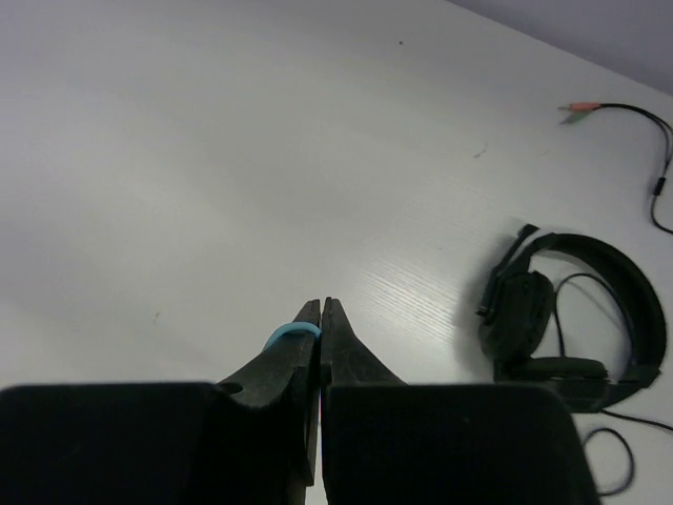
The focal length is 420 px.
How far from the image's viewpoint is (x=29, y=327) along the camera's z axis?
1.302ft

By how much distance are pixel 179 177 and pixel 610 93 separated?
1.689 feet

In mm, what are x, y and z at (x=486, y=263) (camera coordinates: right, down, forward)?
(153, 8, 431)

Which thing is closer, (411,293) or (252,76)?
(411,293)

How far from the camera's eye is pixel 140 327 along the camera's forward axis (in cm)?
40.1

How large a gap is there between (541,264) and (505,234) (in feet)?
0.16

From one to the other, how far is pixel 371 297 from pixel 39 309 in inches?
12.84

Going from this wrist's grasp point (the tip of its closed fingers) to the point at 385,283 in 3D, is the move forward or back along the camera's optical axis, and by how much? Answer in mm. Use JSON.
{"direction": "forward", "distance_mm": 272}

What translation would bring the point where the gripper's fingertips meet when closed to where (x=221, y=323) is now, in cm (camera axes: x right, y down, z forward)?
(-10.9, 4.7, 25.5)

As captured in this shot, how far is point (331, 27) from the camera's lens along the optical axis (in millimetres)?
509

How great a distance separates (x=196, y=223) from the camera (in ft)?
1.42

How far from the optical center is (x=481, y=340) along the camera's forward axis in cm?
38.1

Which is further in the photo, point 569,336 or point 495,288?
point 569,336

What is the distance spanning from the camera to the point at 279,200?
1.450 ft

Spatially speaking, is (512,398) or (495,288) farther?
(495,288)

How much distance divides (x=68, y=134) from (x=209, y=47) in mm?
188

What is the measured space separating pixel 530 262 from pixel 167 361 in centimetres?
35.6

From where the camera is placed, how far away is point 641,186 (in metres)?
0.46

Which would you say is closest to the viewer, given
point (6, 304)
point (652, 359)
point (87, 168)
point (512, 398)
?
point (512, 398)

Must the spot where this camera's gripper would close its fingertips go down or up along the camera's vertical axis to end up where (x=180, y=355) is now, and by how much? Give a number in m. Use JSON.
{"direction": "down", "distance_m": 0.076}

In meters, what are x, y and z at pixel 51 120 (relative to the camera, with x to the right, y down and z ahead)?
(-0.322, -0.151, 0.459)

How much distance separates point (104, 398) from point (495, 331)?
364 millimetres

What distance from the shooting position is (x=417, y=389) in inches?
1.31

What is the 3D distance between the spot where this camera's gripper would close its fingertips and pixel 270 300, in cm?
27.2

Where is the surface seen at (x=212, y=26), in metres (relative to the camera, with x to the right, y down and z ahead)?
(-0.154, -0.279, 0.503)

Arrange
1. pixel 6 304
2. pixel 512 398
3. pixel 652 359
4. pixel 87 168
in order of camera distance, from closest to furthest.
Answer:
pixel 512 398
pixel 652 359
pixel 6 304
pixel 87 168

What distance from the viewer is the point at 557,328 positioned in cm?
41.1
